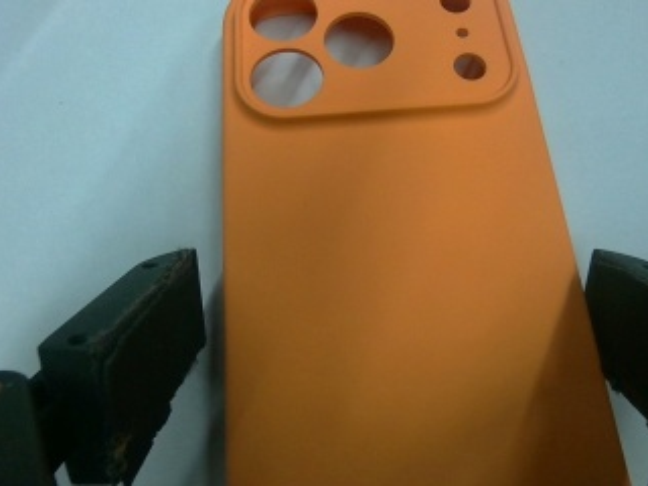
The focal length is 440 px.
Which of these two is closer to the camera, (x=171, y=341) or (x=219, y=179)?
(x=171, y=341)

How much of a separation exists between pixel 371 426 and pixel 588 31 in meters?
0.124

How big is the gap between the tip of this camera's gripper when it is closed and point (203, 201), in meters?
0.050

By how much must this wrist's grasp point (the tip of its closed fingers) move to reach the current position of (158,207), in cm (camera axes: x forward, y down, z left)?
(0.0, -1.6, 5.8)

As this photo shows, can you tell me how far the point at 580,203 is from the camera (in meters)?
0.107

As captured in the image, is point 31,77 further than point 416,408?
Yes

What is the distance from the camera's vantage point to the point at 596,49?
4.71 inches

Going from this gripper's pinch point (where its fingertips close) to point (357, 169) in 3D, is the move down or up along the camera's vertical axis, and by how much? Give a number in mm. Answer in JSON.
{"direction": "up", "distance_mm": 22}

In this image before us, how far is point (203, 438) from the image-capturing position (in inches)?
3.83

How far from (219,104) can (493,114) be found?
0.071 metres

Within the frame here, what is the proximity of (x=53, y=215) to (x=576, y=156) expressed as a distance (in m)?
0.135

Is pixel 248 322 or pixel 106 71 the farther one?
pixel 106 71

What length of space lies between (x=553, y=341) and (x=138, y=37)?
132 mm

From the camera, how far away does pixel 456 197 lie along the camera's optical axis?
0.280ft

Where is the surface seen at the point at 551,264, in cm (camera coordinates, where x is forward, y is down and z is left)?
(8.1, 0.4, -4.3)

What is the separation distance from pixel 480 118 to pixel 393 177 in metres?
0.023

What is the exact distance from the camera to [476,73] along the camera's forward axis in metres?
0.097

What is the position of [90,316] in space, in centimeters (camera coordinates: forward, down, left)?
(6.6, 1.1, 3.4)

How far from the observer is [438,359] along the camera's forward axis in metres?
0.077

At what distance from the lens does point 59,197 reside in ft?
0.378

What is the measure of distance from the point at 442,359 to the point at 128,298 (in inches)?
2.09

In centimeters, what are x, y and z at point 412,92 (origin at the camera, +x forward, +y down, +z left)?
(9.1, -3.2, -1.9)

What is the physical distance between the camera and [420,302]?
3.15 inches

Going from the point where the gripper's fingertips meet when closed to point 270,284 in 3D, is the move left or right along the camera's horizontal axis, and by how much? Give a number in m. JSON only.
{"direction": "left", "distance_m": 0.027}

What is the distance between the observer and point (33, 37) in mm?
130
